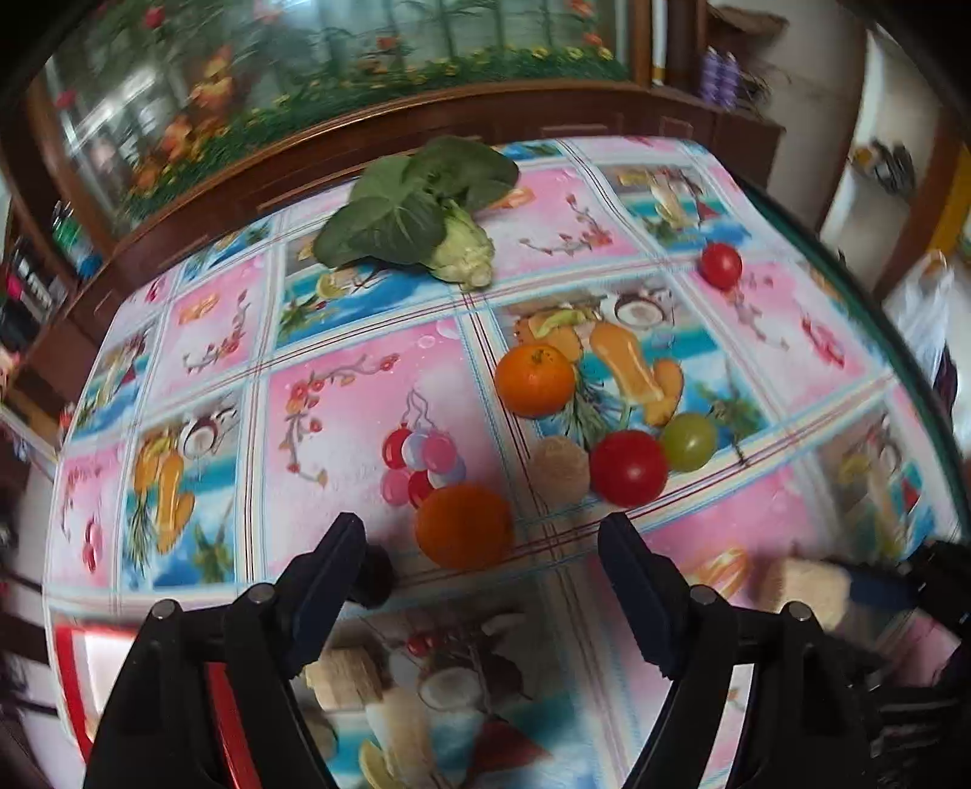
Please work out how wide the orange located at (465, 525) is. Report lengths in inches.
Answer: 1.3 in
Which sits in front relative to the camera, the small tomato located at (721, 266) or the red tomato located at (629, 468)?
Answer: the red tomato
how far is the red tomato located at (629, 468) from the green fruit located at (687, 442) in real life
Report lengths in inches.
Answer: 1.3 in
